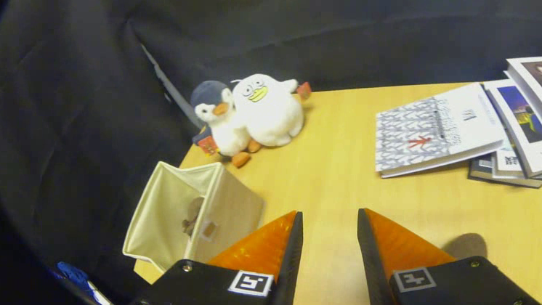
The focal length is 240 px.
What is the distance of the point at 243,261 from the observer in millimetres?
102

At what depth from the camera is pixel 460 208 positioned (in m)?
0.311

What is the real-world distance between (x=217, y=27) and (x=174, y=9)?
206 mm

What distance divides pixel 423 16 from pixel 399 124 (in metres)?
0.332

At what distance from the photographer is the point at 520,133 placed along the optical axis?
0.229m

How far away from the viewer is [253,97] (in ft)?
1.765

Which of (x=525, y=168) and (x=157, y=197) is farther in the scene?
(x=157, y=197)

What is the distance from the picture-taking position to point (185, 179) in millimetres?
477

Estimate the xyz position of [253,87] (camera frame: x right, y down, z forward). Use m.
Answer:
(-0.045, -0.172, 0.543)

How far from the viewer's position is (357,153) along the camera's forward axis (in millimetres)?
496

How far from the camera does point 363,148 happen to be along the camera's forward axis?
1.619ft

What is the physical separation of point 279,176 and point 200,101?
0.267 m

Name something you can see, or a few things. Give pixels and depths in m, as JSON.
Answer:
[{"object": "wooden table", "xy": [510, 234], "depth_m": 0.228}, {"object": "cream fabric storage box", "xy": [192, 211], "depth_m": 0.533}]

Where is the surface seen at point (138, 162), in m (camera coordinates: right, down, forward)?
(-0.604, 0.072, 0.960)

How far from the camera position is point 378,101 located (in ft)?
1.819

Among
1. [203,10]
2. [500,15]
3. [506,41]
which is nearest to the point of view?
[500,15]

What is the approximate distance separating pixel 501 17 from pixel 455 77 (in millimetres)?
255

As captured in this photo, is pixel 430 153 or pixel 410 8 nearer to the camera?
pixel 430 153
